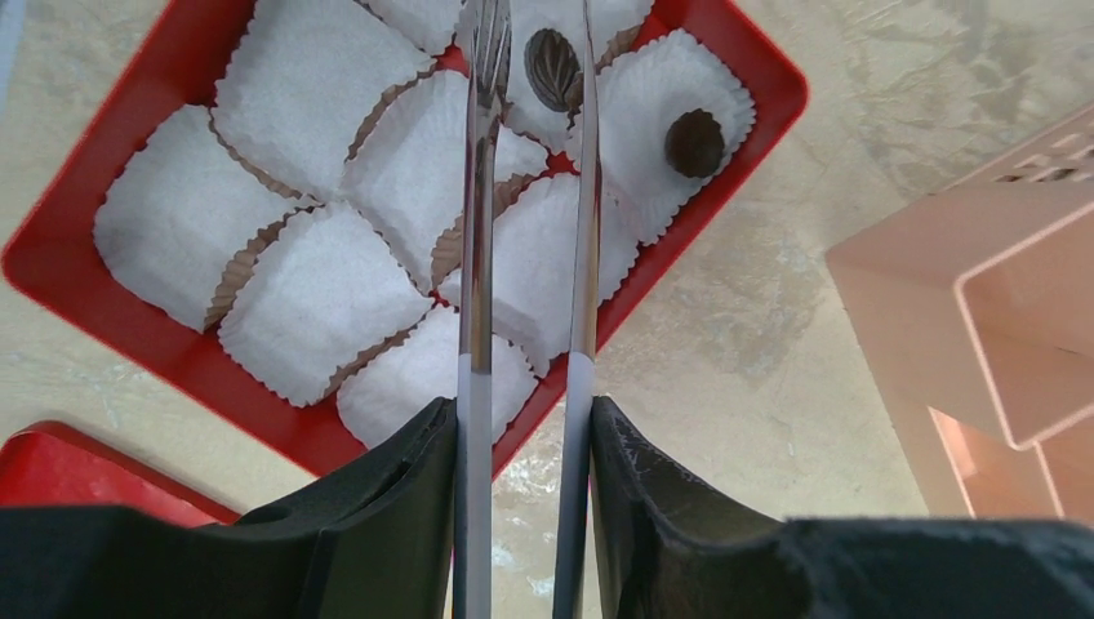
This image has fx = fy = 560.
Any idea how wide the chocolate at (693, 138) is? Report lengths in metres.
0.027 m
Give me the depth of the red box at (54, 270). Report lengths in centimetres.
21.4 cm
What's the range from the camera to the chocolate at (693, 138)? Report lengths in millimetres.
251 mm
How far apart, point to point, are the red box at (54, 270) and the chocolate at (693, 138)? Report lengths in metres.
0.269 m
